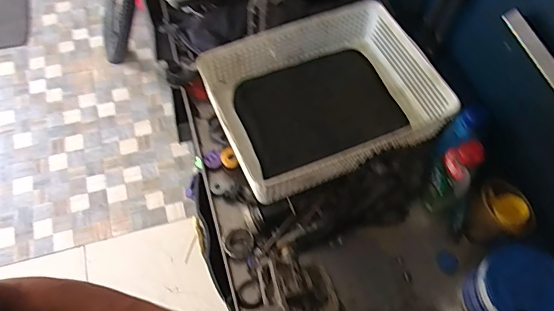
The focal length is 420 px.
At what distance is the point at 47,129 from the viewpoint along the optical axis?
166.3 cm

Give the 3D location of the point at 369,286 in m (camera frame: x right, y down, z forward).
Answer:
(0.134, 0.190, 0.604)

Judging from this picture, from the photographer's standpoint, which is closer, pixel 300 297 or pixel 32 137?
pixel 300 297

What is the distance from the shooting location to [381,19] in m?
0.708

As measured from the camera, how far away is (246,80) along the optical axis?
0.720m

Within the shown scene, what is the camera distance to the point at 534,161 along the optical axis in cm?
59.3

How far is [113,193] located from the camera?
61.12 inches

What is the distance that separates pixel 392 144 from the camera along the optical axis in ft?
1.895

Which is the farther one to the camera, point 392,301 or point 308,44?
point 308,44

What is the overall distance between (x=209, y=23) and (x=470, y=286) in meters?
0.614

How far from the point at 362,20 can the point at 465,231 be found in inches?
15.27

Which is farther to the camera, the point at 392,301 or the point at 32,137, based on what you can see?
the point at 32,137

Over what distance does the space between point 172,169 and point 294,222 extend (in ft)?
3.454

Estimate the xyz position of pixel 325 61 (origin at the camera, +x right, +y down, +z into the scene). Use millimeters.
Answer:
(82, -159, 708)

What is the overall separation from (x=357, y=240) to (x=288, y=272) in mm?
134

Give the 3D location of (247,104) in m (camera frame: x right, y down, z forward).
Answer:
(-0.048, -0.083, 0.677)

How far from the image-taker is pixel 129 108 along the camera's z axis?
172.5 centimetres

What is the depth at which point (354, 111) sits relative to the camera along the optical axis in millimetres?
649

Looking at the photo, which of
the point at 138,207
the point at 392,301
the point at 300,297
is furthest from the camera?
the point at 138,207

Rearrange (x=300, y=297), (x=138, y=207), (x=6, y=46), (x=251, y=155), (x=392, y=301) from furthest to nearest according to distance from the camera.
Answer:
1. (x=6, y=46)
2. (x=138, y=207)
3. (x=251, y=155)
4. (x=392, y=301)
5. (x=300, y=297)

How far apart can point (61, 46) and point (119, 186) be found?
785 mm

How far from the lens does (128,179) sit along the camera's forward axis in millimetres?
1585

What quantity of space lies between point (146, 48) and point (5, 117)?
2.072ft
